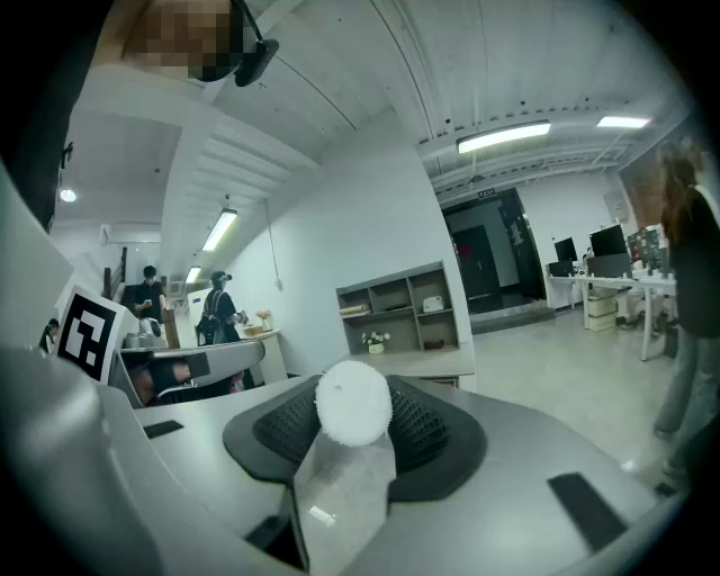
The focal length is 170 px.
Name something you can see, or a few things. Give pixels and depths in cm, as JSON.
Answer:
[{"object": "grey desk", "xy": [425, 363], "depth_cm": 89.2}, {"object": "small white fluffy ball", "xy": [353, 406], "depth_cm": 8.6}]

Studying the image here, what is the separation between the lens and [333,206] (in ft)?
4.76

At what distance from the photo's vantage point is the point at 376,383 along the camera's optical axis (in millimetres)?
95

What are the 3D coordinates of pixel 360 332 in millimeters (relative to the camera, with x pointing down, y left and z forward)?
(358, -11, 1424)

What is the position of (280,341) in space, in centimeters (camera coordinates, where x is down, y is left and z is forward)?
(65.6, 101.9, 202.8)

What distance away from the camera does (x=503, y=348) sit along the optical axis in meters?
1.83

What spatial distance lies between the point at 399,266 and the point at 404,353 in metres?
0.63

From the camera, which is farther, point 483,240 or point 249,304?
point 483,240

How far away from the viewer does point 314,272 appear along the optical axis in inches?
63.89

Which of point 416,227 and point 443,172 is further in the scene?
point 443,172

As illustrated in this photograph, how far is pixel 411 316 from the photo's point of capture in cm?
119.4

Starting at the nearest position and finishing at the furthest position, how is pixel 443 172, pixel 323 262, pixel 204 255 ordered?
1. pixel 323 262
2. pixel 443 172
3. pixel 204 255

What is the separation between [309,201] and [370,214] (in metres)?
0.74

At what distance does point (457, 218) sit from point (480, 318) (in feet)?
8.69

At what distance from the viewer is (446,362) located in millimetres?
824

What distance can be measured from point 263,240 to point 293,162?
3.456 feet

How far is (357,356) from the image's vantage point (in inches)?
51.91

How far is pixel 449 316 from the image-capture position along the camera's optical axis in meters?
1.06
